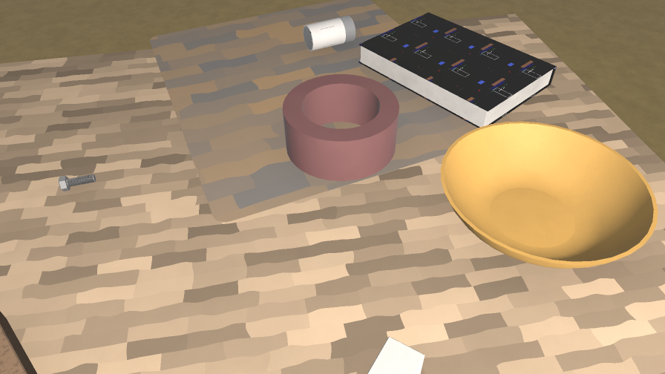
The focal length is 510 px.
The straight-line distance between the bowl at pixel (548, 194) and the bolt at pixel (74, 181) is 43.7 cm.
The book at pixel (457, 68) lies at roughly 57.6 cm from the camera.
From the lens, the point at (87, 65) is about 64.1 cm away.
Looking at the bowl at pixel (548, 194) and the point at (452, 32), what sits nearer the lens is the bowl at pixel (548, 194).
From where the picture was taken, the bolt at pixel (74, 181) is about 47.1 cm away.
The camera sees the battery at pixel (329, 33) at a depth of 64.3 cm.
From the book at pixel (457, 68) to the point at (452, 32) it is 8.8 cm.
